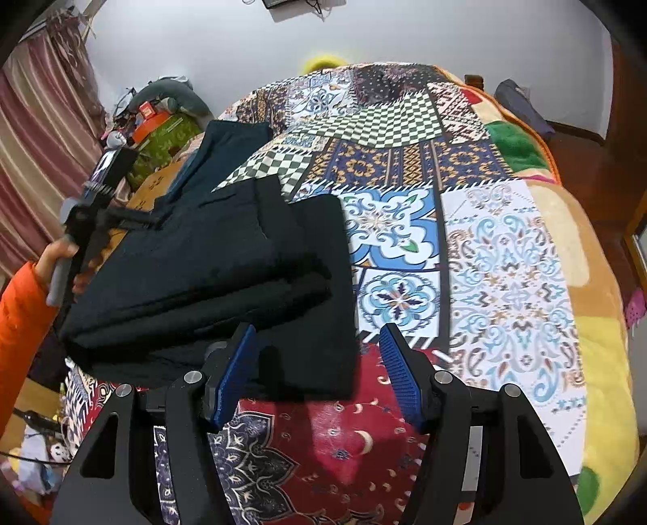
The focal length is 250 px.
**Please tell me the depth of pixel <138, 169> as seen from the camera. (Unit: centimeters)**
It's 133.2 centimeters away.

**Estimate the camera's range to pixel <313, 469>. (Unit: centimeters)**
I'd estimate 10.5 centimeters.

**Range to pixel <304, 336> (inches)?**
6.5 inches.

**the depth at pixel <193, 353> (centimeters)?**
Close to 16.1 centimeters.

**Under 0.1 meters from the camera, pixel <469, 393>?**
Yes.

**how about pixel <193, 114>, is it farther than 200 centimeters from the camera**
No.

